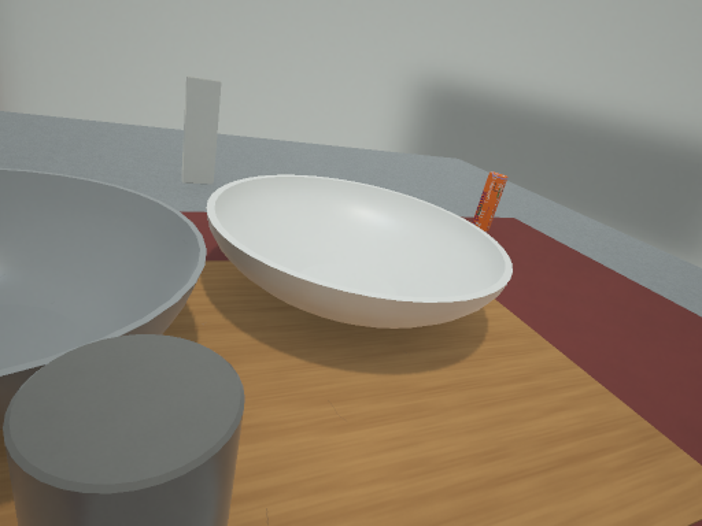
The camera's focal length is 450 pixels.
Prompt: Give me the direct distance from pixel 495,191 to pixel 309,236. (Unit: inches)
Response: 10.4

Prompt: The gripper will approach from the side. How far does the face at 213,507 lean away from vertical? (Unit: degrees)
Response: 0

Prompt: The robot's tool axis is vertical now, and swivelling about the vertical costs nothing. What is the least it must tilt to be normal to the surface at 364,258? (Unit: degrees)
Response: 26

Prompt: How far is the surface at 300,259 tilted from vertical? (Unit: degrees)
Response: 65

